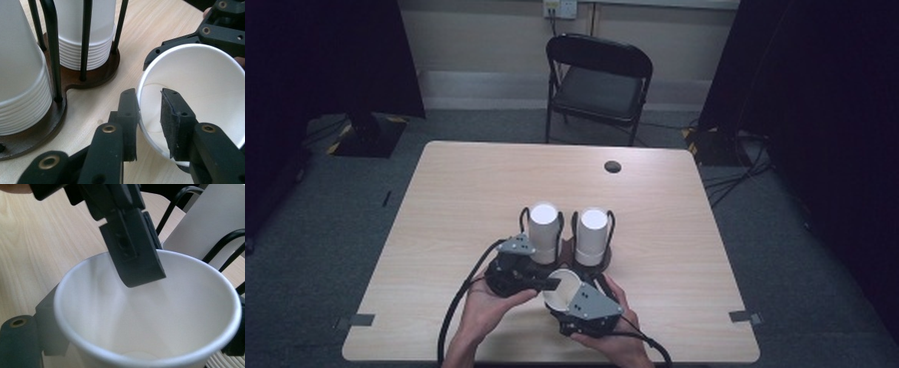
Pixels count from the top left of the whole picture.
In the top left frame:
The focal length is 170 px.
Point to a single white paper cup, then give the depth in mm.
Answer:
(200, 100), 132 mm

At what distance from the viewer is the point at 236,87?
3.67 inches

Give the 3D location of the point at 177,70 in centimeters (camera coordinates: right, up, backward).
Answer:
(4.0, 1.5, -11.8)

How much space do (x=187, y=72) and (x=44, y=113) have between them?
13.7 centimetres

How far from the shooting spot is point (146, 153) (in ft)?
0.602

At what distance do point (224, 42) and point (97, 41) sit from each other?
0.119 m

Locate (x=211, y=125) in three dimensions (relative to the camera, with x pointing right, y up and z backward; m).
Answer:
(0.037, -0.014, -0.066)

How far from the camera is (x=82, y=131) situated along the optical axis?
0.182 meters

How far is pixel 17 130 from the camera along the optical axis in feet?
0.501

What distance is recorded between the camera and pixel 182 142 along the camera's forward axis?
73 millimetres

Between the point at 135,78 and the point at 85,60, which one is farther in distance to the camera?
the point at 135,78

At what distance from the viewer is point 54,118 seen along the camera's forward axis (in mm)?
171

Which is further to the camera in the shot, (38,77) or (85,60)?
(85,60)

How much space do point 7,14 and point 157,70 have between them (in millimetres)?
89

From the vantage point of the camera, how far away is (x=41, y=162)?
55mm

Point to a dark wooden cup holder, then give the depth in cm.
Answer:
[85,78], 19.9 cm

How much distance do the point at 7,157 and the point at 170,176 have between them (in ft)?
0.513

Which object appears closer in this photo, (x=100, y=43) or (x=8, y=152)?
(x=8, y=152)

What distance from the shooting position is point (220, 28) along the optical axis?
0.108m
